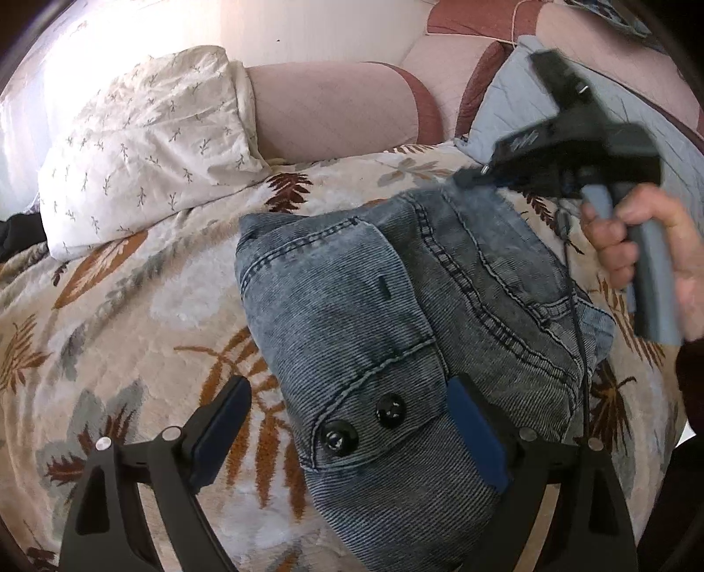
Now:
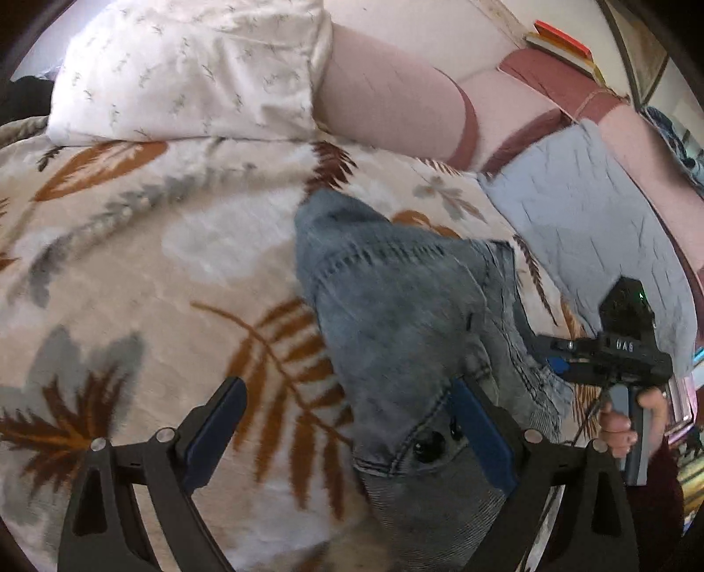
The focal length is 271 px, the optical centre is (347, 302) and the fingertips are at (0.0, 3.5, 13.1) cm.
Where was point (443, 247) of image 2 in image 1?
[360, 217]
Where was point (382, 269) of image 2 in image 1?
[278, 267]
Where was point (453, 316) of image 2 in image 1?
[352, 289]
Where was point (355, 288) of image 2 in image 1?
[258, 294]
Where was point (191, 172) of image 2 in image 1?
[166, 247]
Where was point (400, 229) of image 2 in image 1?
[310, 221]
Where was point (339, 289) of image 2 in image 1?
[248, 300]
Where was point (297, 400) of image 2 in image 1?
[261, 407]
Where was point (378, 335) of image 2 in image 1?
[275, 330]
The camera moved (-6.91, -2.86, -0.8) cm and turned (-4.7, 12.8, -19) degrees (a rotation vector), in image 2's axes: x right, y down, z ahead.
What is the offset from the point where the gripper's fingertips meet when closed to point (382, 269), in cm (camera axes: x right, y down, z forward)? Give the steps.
In image 1: (278, 267)
Lens distortion: small
Without the rotation = (278, 267) rotated by (4.7, -12.8, 19) degrees = (229, 207)
Disparity in x = 229 − 382 = -153 px
Pixels from centre = 229 − 347 = -118 px
Depth = (focal length × move right − pixels from centre × move ahead) ÷ disparity = (271 × (-6.91) − (-118) × (-0.8)) ÷ (-153) = (-1872.61 − 94.4) ÷ (-153) = -1967.01 ÷ (-153) = 12.9 cm
Right of the camera = (x − centre x) × depth ÷ focal length = (382 − 347) × 12.9 ÷ 271 = 1.7 cm
Down from the camera = (y − centre y) × depth ÷ focal length = (269 − 302) × 12.9 ÷ 271 = -1.6 cm
From the fingertips = (right, down, depth) − fingertips = (1.7, -1.6, 12.9) − (0.0, 3.5, 13.1) = (1.7, -5.1, -0.2) cm
If I closed now, would that point be between the fingertips? no
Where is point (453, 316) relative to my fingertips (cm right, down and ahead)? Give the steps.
In image 1: (352, 289)
Lens distortion: small
Without the rotation = (352, 289) rotated by (4.7, -12.8, 19) degrees = (299, 259)
Disparity in x = 299 − 453 = -154 px
Pixels from centre = 299 − 347 = -48 px
Depth = (focal length × move right − pixels from centre × move ahead) ÷ disparity = (271 × (-6.91) − (-48) × (-0.8)) ÷ (-154) = (-1872.61 − 38.4) ÷ (-154) = -1911.01 ÷ (-154) = 12.4 cm
Right of the camera ≈ 5.2 cm
Down from the camera ≈ 0.7 cm
From the fingertips = (right, down, depth) − fingertips = (5.2, 0.7, 12.4) − (0.0, 3.5, 13.1) = (5.2, -2.8, -0.7) cm
If I closed now, would that point be between the fingertips? no
